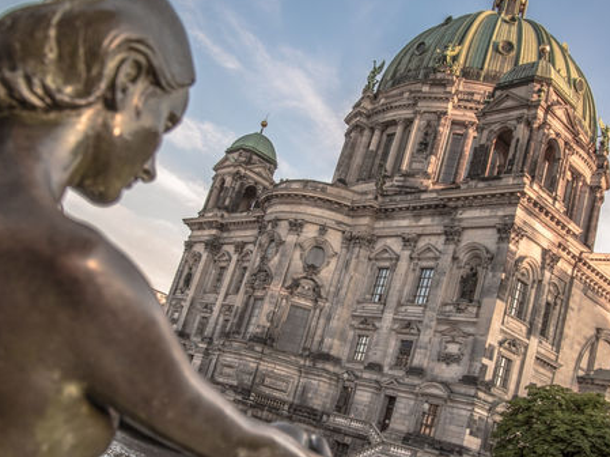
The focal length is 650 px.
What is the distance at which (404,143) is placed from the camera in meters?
47.4

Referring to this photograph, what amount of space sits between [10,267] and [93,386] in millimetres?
268

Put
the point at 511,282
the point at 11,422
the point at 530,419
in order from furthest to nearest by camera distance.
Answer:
the point at 511,282 > the point at 530,419 > the point at 11,422

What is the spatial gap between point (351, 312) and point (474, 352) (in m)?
9.86

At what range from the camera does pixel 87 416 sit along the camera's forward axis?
128cm

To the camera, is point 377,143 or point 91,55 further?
point 377,143

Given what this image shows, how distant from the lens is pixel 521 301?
112 feet

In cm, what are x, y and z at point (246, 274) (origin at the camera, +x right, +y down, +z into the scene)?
(-413, 324, 4642)

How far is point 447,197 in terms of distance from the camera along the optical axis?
121 ft

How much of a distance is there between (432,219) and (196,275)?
79.1 feet

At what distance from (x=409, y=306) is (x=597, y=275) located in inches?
497

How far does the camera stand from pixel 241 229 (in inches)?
2116

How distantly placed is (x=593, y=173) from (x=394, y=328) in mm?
19370

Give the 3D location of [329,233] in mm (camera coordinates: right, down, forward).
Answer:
(1597, 312, 42065)

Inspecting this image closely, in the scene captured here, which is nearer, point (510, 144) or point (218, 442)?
point (218, 442)

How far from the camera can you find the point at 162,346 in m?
1.28

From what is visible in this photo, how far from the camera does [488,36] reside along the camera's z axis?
49740mm

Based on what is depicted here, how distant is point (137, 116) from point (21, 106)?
24cm

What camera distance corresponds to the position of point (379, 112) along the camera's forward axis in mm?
49684

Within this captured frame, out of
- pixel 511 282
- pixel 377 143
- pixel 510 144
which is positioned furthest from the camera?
pixel 377 143

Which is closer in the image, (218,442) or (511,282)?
(218,442)

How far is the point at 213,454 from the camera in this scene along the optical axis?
1365 millimetres

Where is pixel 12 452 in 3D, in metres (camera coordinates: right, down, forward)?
(-0.53, 0.41, 1.20)
